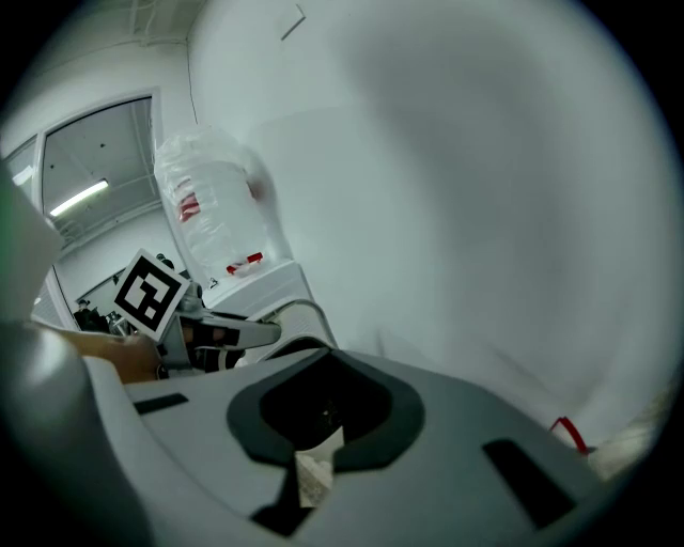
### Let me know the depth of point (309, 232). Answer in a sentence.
Seen from the camera, point (309, 232) lies at a depth of 38.8 centimetres.

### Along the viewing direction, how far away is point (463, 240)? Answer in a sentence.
The camera is separated from point (463, 240) by 19.4 centimetres.

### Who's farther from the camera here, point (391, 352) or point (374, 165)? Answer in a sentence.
From the camera's viewpoint, the farther of point (391, 352) and point (374, 165) is point (391, 352).

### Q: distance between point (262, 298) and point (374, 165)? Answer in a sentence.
As the crow flies, point (262, 298) to point (374, 165) is 39.1 centimetres.

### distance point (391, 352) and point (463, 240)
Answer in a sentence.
A string stretched from point (391, 352) to point (463, 240) would measure 32.9 centimetres.

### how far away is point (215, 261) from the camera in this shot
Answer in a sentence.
Point (215, 261) has a depth from the camera of 37.1 centimetres.

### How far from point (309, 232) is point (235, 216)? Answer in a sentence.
Point (309, 232) lies at a distance from point (235, 216) of about 20.1 centimetres.

